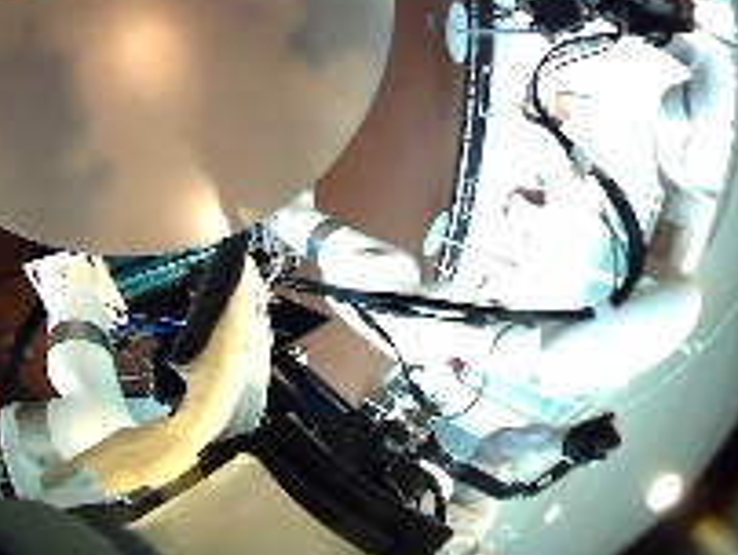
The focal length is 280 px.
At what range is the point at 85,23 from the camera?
103mm

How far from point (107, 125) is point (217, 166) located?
16.7 centimetres

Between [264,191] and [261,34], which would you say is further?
[264,191]

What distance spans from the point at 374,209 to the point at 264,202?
1685 millimetres

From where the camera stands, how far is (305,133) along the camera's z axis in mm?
425

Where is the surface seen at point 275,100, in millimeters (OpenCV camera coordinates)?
(-141, -266, 348)

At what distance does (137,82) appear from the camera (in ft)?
0.63

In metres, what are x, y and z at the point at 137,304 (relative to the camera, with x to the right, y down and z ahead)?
(-0.426, 0.096, 0.439)

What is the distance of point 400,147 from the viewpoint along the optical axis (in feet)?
6.41

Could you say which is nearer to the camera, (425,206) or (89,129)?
(89,129)

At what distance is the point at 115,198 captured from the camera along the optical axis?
256 millimetres

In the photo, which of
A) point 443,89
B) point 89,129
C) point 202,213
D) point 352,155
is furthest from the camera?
point 443,89

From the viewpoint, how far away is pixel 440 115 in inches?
87.70

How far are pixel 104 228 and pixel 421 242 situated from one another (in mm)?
3006

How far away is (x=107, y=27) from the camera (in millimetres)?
124

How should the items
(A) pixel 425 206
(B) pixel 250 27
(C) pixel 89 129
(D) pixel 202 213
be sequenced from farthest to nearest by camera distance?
(A) pixel 425 206, (D) pixel 202 213, (B) pixel 250 27, (C) pixel 89 129

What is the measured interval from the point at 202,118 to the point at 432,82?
7.446ft

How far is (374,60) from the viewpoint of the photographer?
44.9 cm

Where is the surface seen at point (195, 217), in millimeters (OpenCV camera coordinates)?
(-258, -73, 361)

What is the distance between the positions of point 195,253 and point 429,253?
10.347 ft

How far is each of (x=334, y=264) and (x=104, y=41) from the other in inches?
18.46

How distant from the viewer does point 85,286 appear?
0.31 metres

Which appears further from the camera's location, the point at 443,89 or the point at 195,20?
the point at 443,89
